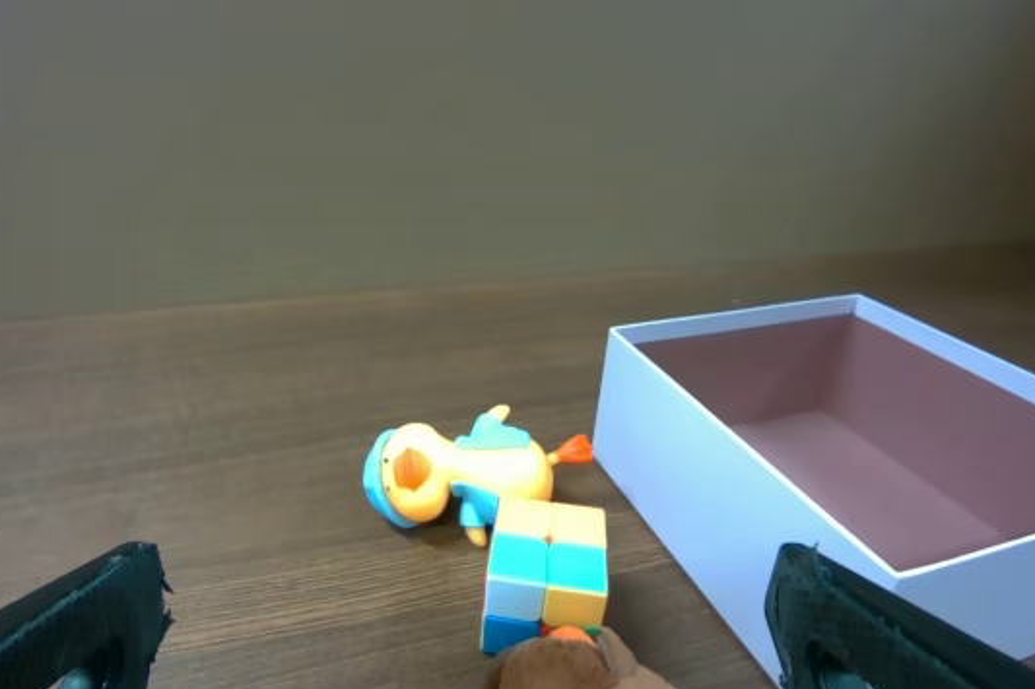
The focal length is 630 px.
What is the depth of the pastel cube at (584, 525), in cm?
27.9
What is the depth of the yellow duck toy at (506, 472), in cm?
34.2
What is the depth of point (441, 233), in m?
0.622
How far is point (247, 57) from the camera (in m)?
0.507
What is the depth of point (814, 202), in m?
0.716
